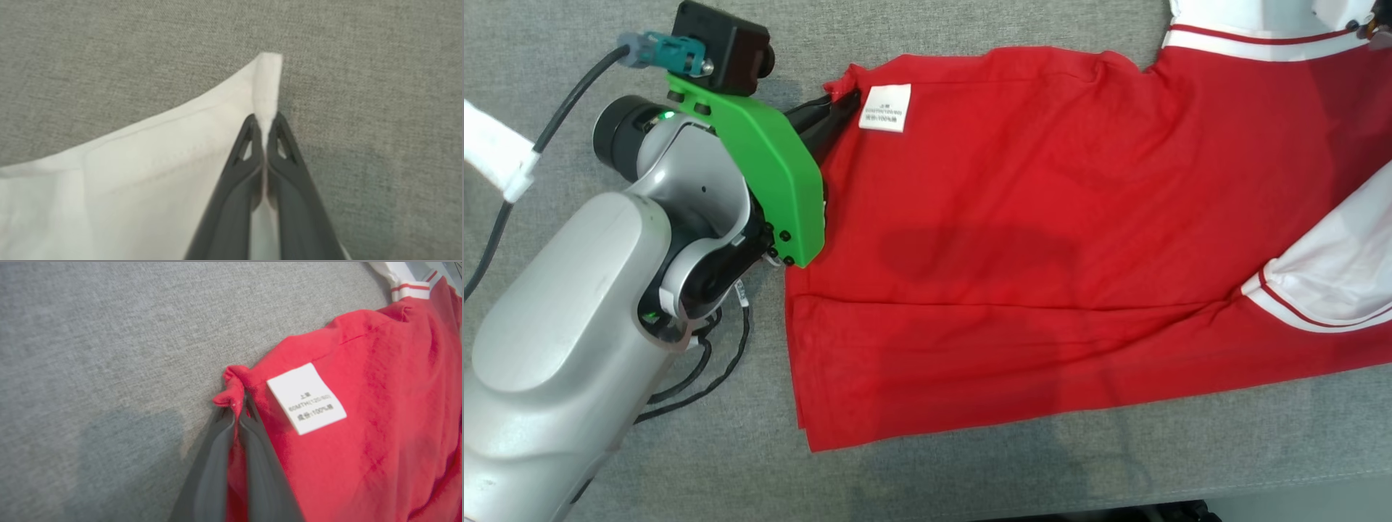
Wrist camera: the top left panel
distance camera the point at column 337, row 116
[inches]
Around 4 inches
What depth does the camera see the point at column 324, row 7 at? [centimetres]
Around 12 centimetres
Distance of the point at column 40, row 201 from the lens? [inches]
Around 5 inches
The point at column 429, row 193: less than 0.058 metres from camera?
No
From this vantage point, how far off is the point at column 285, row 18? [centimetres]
Around 12 centimetres
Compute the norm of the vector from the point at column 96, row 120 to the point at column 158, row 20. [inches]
Around 2 inches
